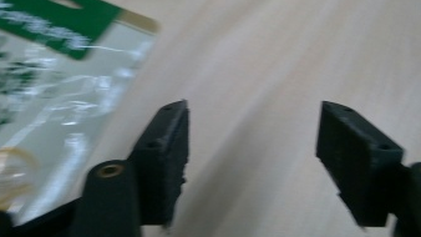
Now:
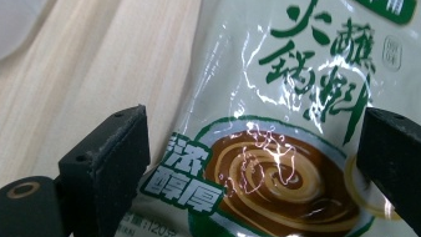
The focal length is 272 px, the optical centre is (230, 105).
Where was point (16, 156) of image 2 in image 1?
[219, 27]
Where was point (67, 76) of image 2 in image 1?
[254, 1]
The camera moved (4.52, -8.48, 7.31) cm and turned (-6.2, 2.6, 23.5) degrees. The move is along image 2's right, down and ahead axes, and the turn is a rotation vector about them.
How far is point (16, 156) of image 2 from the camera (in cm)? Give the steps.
Match in image 1: (219, 27)
Lens distortion: small
Corrected for the turn = (219, 27) rotated by (6.2, -2.6, -23.5) degrees = (169, 8)
Disparity in x = 169 − 16 = 153 px
Pixels from centre = 169 − 230 = -61 px
Depth = (focal length × move right − pixels from centre × move ahead) ÷ disparity = (272 × 4.52 − (-61) × 7.31) ÷ 153 = (1229.44 − (-445.91)) ÷ 153 = 1675.35 ÷ 153 = 10.9 cm
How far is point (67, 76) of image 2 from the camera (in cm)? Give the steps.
Match in image 1: (254, 1)
Lens distortion: small
Corrected for the turn = (254, 1) rotated by (6.2, -2.6, -23.5) degrees = (191, -32)
Disparity in x = 191 − 67 = 124 px
Pixels from centre = 191 − 230 = -39 px
Depth = (focal length × move right − pixels from centre × move ahead) ÷ disparity = (272 × 4.52 − (-39) × 7.31) ÷ 124 = (1229.44 − (-285.09)) ÷ 124 = 1514.53 ÷ 124 = 12.2 cm
